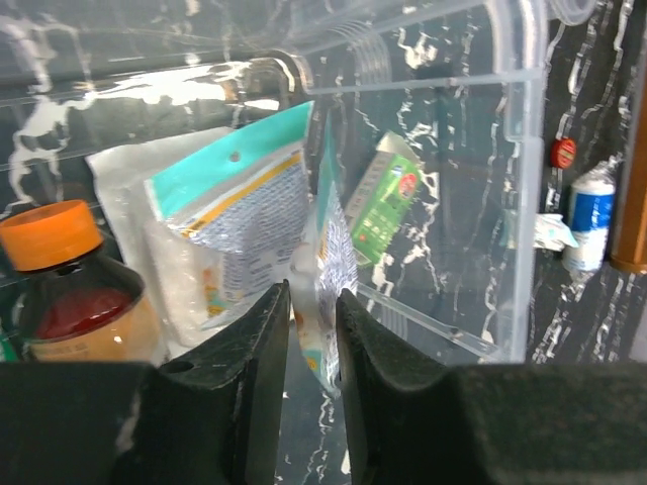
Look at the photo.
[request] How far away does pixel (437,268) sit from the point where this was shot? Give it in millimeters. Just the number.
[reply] 296
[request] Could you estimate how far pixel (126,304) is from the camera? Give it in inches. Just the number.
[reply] 6
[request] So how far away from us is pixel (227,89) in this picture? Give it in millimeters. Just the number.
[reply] 183
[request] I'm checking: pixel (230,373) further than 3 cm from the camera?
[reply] yes
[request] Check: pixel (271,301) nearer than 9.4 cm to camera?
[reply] no
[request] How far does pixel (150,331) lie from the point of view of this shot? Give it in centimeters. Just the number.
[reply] 15
